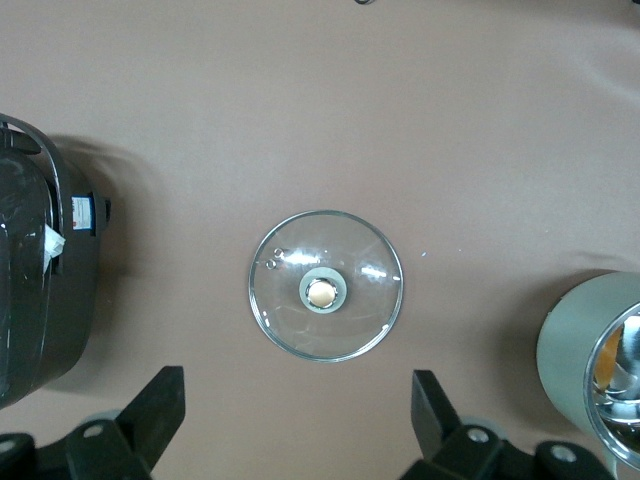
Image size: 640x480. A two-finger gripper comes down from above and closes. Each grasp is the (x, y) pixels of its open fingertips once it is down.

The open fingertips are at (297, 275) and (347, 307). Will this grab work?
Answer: Yes

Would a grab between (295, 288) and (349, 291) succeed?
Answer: Yes

